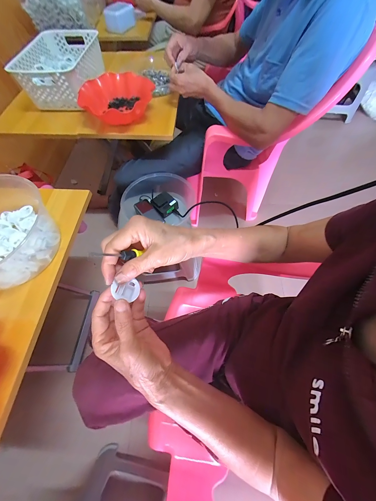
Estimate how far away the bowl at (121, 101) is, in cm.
62.4
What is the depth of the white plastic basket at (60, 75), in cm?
66.1
